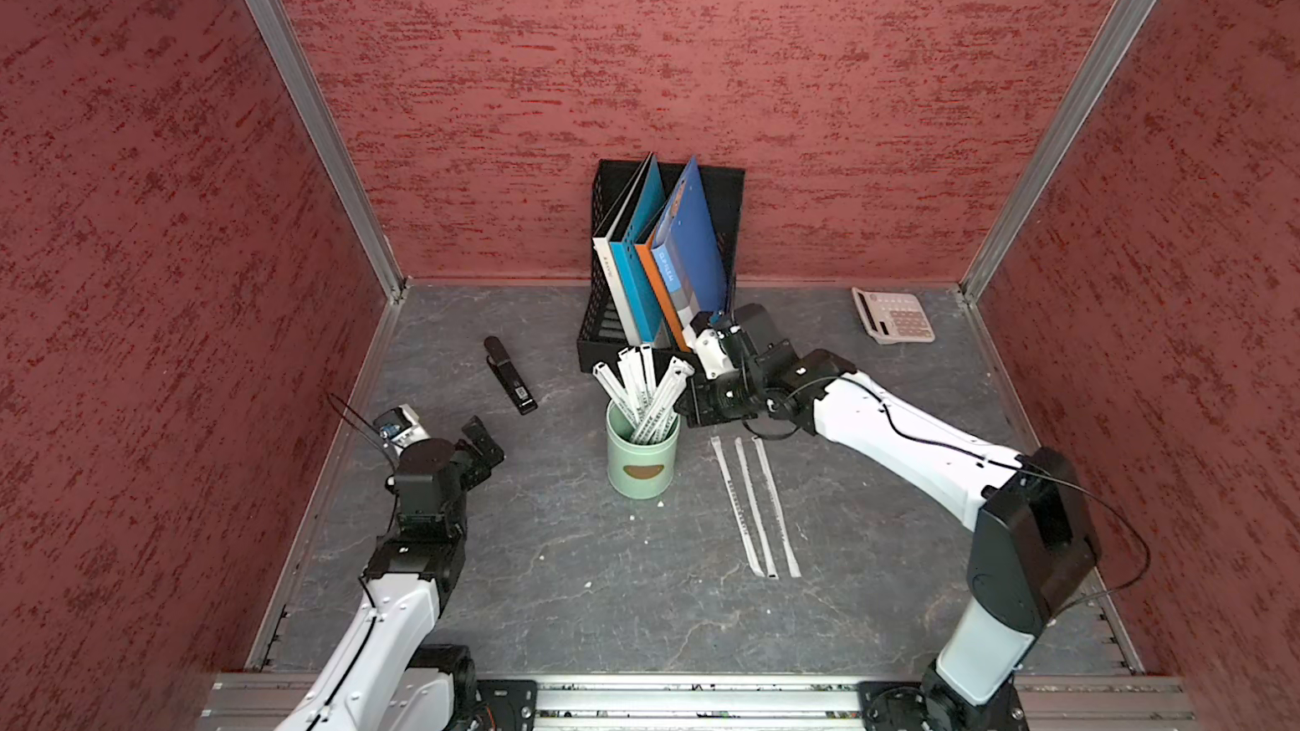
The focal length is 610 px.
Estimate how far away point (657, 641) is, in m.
0.816
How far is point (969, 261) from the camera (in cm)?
122.2
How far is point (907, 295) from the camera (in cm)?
121.0
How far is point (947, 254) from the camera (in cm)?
121.4
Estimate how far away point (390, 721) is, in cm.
56.0
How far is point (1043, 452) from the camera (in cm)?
49.1
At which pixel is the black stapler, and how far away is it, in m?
(498, 360), 1.065 m
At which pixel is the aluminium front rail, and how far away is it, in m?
(637, 719), 0.766 m
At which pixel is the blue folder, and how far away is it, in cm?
(693, 261), 101.8 cm
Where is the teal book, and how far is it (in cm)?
(626, 257), 87.9 cm
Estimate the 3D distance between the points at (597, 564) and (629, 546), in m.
0.053
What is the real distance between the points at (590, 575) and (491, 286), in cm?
62.0
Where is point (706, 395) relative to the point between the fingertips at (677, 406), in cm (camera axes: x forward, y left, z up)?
-9.4, -3.4, 2.5
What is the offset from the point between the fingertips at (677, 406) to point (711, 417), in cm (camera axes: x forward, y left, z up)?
-9.5, -4.0, -0.3
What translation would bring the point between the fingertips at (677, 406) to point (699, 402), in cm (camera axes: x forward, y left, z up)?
-10.4, -2.5, 1.6
